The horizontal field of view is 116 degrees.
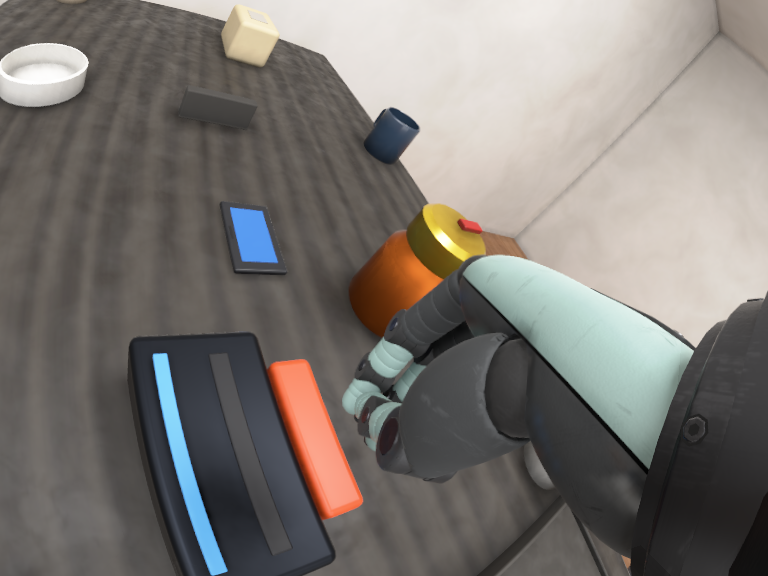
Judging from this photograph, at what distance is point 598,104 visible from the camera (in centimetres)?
212.2

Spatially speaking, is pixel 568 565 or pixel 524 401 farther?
pixel 568 565

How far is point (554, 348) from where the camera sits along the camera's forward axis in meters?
0.07

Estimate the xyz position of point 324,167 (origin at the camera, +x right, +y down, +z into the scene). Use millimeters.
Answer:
(-103, -208, 629)

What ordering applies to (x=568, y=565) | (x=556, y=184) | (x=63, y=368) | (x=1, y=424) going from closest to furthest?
(x=1, y=424) → (x=63, y=368) → (x=568, y=565) → (x=556, y=184)

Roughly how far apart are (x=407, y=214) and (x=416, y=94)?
46.92 inches

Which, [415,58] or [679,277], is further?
[679,277]

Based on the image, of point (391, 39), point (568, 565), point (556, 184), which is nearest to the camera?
point (568, 565)

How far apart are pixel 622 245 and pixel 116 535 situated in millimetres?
3235

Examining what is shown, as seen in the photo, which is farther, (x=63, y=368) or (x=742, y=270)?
(x=742, y=270)

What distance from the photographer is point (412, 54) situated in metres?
1.40

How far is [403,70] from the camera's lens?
4.797 ft

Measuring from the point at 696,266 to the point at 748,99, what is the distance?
4.694 ft

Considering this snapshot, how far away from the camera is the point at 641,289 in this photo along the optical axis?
97.95 inches

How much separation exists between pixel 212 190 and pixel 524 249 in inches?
126.55

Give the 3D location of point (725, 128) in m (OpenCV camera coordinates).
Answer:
(2.579, -1.205, 1.869)

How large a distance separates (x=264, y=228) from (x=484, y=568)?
464 mm

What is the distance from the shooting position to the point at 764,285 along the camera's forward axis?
1732mm

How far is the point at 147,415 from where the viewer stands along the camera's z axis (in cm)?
19.1

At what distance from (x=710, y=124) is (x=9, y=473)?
3575 millimetres

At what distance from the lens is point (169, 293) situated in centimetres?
32.3

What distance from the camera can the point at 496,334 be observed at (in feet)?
0.27

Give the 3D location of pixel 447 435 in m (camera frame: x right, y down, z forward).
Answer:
(0.014, 0.033, 0.081)
